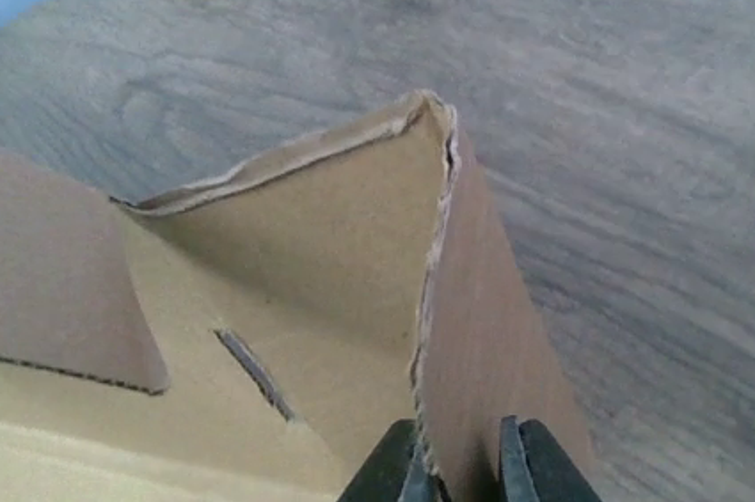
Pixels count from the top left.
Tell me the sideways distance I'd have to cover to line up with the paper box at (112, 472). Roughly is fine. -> left: 12 centimeters
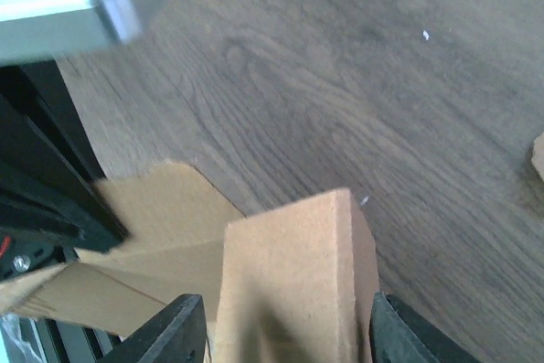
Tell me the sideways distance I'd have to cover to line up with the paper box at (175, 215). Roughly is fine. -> left: 5 centimeters
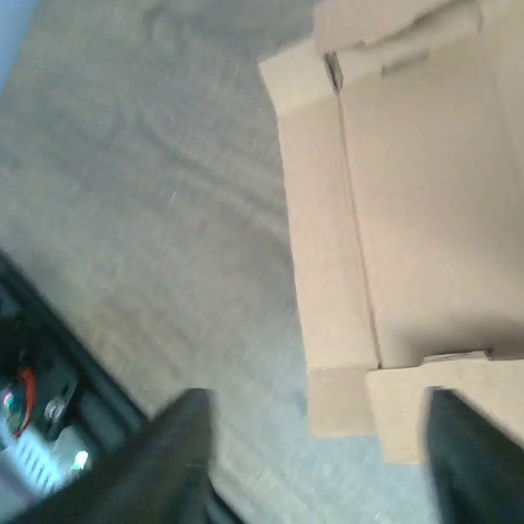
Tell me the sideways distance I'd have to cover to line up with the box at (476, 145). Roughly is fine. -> right: 9 centimeters
